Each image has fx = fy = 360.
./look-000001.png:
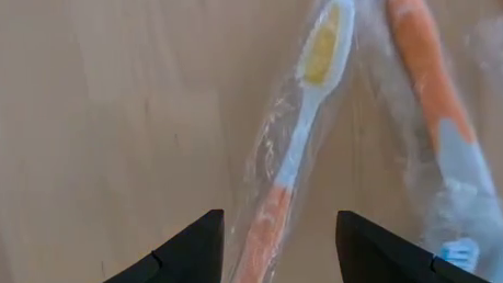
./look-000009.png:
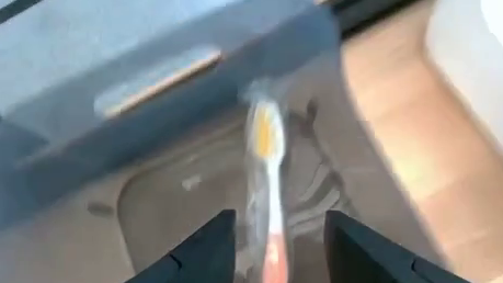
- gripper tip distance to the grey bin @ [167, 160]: 11cm
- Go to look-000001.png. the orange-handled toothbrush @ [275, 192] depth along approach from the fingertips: 2cm
